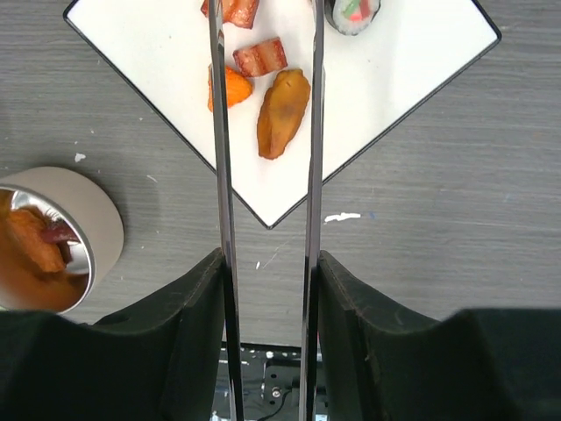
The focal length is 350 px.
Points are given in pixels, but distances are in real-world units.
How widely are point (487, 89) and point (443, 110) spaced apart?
3.4 cm

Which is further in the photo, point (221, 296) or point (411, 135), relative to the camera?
point (411, 135)

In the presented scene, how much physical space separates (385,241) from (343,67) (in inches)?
6.07

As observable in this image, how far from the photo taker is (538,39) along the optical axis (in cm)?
24.7

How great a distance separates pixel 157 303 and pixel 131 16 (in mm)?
234

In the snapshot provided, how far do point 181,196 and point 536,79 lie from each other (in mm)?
297

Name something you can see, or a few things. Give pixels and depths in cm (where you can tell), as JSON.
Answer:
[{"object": "sushi roll", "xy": [353, 10]}, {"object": "white plate", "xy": [394, 70], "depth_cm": 24.6}]

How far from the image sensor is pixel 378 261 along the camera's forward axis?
321 millimetres

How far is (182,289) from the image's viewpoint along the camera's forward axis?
9.6cm

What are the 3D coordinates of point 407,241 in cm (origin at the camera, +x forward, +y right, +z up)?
(31.2, 11.9, -2.5)

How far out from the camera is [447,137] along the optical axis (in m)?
0.275

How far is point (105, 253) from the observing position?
11.09 inches

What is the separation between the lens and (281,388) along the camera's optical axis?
379mm

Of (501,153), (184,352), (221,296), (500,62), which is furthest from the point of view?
(501,153)

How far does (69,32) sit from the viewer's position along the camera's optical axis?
10.21 inches

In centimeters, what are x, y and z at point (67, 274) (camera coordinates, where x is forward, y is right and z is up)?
(32.8, -20.1, -5.8)

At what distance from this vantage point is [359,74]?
0.819 ft

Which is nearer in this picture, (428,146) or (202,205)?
(428,146)
